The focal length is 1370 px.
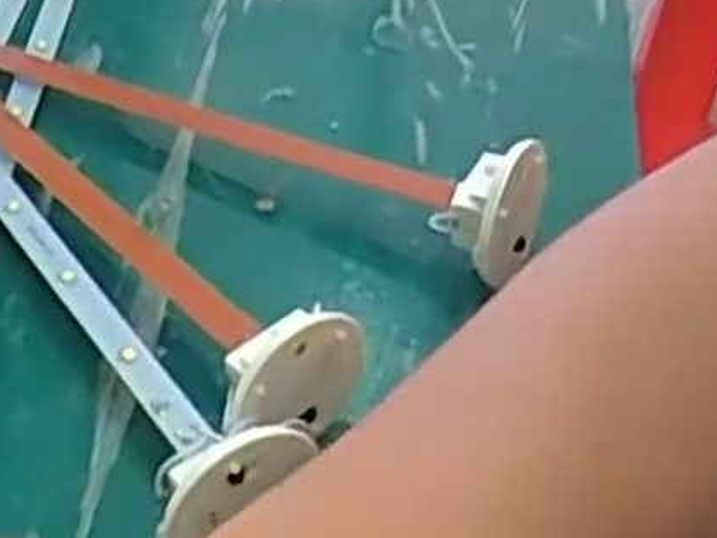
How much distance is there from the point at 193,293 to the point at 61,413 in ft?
0.15

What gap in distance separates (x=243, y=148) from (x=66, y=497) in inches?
4.53

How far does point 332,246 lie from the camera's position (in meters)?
0.39

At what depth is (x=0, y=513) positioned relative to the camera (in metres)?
0.32

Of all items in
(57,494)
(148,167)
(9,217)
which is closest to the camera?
(57,494)

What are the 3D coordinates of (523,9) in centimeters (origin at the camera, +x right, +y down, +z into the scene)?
(5.3, -8.4, 44.7)

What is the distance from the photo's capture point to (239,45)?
0.43m

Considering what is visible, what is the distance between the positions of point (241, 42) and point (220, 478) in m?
0.18

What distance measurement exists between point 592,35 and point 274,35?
100mm

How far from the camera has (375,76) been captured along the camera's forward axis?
1.390 ft

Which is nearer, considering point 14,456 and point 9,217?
point 14,456

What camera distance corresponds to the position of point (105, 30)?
1.420 feet

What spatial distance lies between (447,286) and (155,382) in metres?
0.10

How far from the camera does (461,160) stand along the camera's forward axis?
40.4cm

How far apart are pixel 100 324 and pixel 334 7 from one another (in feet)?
0.50

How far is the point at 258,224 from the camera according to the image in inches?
15.60

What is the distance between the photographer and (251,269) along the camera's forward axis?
0.40 meters

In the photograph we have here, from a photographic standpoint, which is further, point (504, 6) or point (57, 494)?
point (504, 6)

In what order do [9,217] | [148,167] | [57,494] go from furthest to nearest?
[148,167] → [9,217] → [57,494]

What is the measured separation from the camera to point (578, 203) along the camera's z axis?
1.345ft

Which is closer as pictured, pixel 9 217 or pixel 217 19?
pixel 9 217

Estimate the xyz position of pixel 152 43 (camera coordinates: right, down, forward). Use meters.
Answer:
(-0.065, -0.071, 0.430)

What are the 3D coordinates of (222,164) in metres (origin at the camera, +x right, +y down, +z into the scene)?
(-0.039, -0.030, 0.392)
